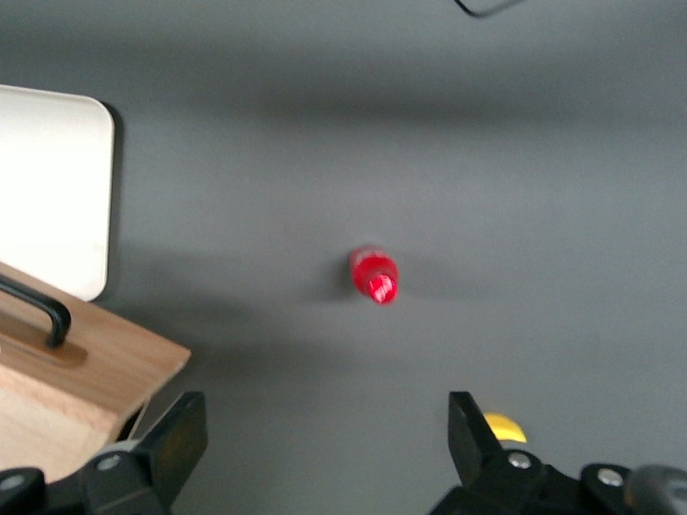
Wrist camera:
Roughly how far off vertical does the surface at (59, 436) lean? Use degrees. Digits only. 68
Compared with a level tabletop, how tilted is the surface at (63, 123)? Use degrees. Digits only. 1
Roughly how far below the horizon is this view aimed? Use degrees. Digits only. 82
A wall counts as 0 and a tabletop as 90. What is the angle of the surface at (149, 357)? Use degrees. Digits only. 2
